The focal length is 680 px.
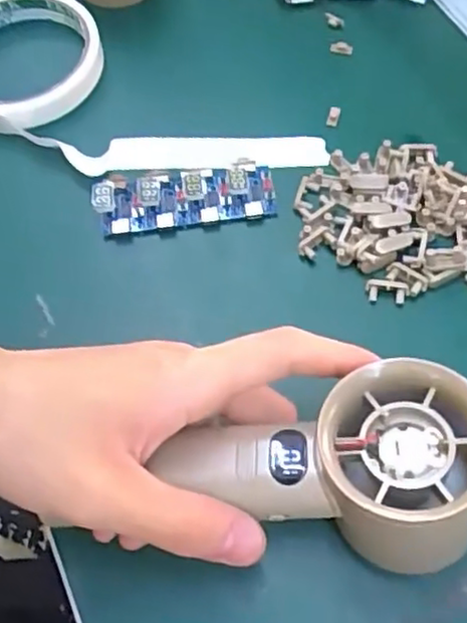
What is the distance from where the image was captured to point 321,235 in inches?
12.57

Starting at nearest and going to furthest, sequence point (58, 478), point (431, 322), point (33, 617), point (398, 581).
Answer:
point (58, 478) < point (398, 581) < point (431, 322) < point (33, 617)

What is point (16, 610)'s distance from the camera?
36.9 centimetres

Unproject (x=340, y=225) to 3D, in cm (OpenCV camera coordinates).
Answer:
(5.2, -4.1, 32.5)

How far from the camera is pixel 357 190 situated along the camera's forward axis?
0.325m

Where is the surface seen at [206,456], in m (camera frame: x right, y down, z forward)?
(-0.010, 0.052, 0.249)

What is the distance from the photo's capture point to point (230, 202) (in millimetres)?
329

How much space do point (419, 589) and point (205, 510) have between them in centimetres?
9.2

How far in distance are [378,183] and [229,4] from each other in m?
0.154

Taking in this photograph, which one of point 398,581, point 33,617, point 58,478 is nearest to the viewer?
point 58,478

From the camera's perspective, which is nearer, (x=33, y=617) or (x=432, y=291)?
(x=432, y=291)

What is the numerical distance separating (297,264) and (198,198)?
5.8 cm

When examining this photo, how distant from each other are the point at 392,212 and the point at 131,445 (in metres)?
0.167

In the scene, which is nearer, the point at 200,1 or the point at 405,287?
the point at 405,287

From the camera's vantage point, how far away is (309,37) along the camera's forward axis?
1.245ft

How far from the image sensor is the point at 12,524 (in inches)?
15.85

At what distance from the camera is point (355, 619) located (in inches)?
10.09

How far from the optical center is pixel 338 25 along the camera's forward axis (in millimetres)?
377

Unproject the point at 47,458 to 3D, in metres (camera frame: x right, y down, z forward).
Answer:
(-0.060, 0.047, 0.223)

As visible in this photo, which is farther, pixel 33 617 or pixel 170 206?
pixel 33 617

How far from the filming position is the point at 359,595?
25.9cm

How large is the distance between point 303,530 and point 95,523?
8.7 centimetres
